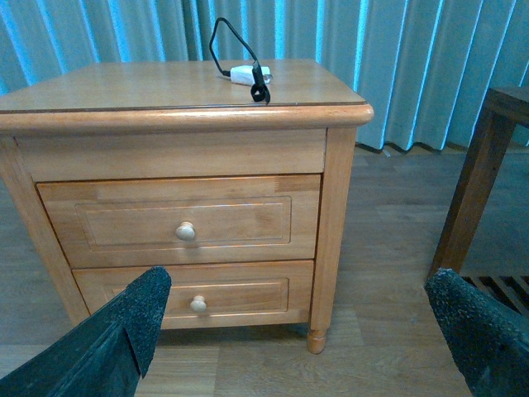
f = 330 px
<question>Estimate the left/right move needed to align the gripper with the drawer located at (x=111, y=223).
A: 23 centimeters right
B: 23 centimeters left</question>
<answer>B</answer>
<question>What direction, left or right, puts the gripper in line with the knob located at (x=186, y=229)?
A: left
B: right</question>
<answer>A</answer>
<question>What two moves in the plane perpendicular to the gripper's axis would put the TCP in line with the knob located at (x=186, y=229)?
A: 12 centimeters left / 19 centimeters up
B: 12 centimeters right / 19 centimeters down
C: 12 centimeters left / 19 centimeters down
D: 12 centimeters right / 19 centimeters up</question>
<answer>C</answer>
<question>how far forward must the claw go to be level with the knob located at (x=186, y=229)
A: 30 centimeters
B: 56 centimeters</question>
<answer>A</answer>
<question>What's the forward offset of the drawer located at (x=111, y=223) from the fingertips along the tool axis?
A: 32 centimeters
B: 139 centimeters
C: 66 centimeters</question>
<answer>A</answer>
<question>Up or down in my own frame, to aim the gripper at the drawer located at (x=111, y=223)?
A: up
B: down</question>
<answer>B</answer>
